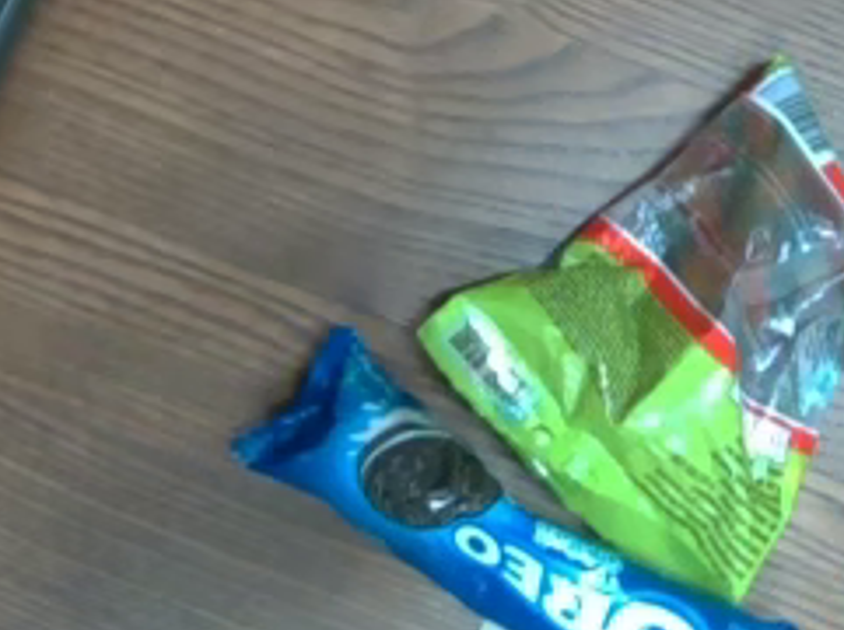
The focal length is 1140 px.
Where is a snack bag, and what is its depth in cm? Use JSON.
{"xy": [649, 358], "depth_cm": 38.3}
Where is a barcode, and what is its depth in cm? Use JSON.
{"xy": [782, 92], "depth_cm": 40.0}
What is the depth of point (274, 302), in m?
0.415
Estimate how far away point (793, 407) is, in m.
0.396
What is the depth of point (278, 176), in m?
0.419
